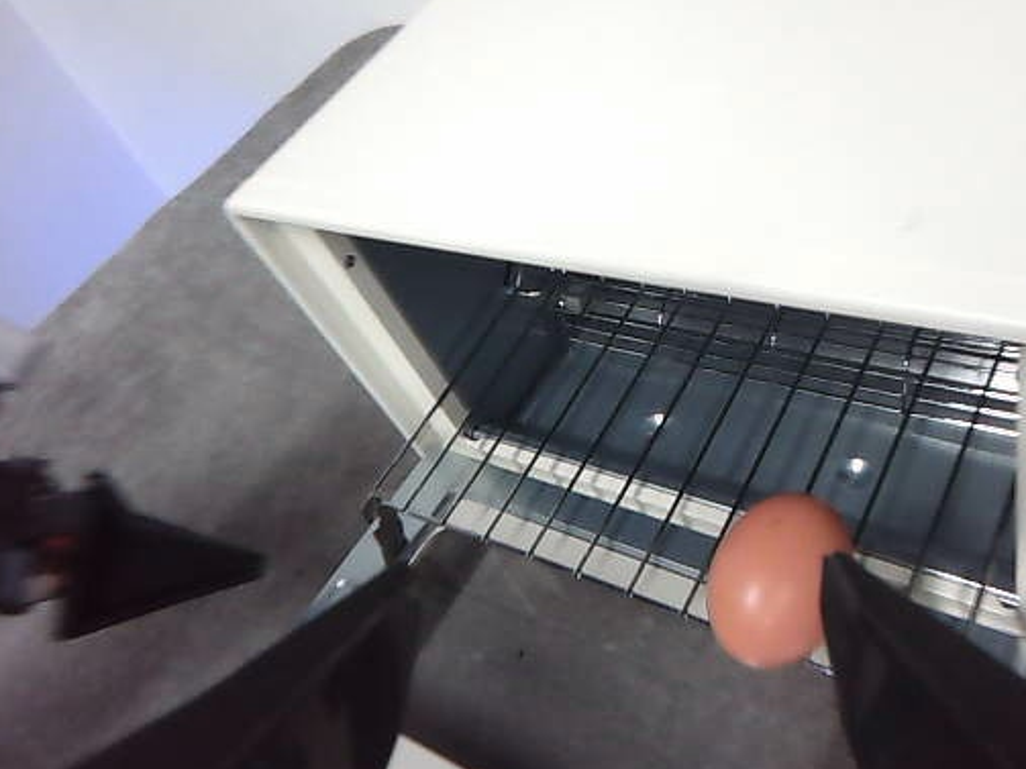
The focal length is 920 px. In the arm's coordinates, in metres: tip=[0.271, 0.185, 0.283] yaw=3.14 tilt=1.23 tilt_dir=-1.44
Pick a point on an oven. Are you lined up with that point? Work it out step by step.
Oven: pixel (867, 125)
Where the gripper would land, going straight down: (731, 764)
Offset right in the image ≈ 0.060 m
Offset up in the image ≈ 0.172 m
Image right, in the arm's axes = (cos(yaw), sin(yaw)) = (cos(3.14), sin(3.14)) = (-1.000, 0.002)
Image up, in the arm's axes = (-sin(yaw), cos(yaw)) = (-0.002, -1.000)
Move = offset right × image right + offset up × image up = 0.060 × (-1.000, 0.002) + 0.172 × (-0.002, -1.000) = (-0.060, -0.172) m
Target = tip + move = (0.271, 0.185) + (-0.060, -0.172) = (0.211, 0.013) m
Length of the move = √((-0.060)² + (-0.172)²) = 0.182 m
Lined up (within 0.02 m)? 0.182 ≥ 0.02, so no
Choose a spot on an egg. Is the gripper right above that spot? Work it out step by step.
Egg: pixel (776, 580)
Where the gripper would land, going straight down: (731, 764)
Offset right in the image ≈ -0.001 m
Offset up in the image ≈ 0.096 m
Image right, in the arm's axes = (cos(yaw), sin(yaw)) = (cos(3.14), sin(3.14)) = (-1.000, 0.002)
Image up, in the arm's axes = (-sin(yaw), cos(yaw)) = (-0.002, -1.000)
Move = offset right × image right + offset up × image up = -0.001 × (-1.000, 0.002) + 0.096 × (-0.002, -1.000) = (0.001, -0.096) m
Target = tip + move = (0.271, 0.185) + (0.001, -0.096) = (0.272, 0.089) m
Length of the move = √(0.001² + (-0.096)²) = 0.096 m
Lined up (within 0.02 m)? 0.096 ≥ 0.02, so no
